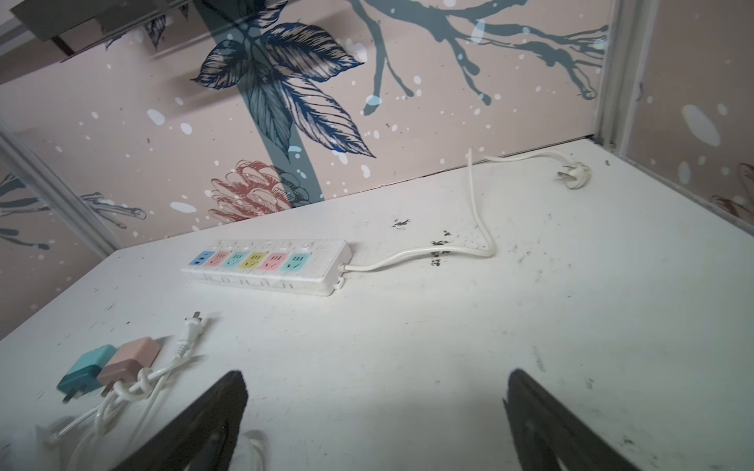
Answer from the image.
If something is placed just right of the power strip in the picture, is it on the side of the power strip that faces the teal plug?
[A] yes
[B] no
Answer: B
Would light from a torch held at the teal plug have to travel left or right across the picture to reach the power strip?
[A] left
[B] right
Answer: B
